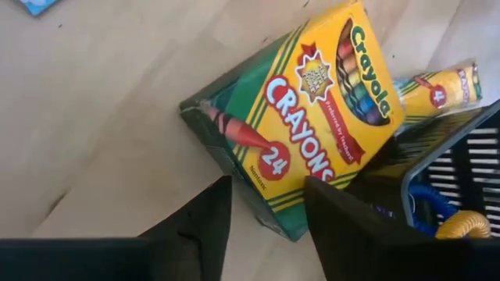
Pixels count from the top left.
left/right shift for the cardboard crayon box seen at (x=298, y=115)	1.0 cm to the right.
the cardboard crayon box seen at (x=298, y=115) vertical alignment error from the gripper's centerline, hand camera	2.9 cm up.
fingertip plane to the cardboard crayon box seen at (x=298, y=115)	0.9 cm.
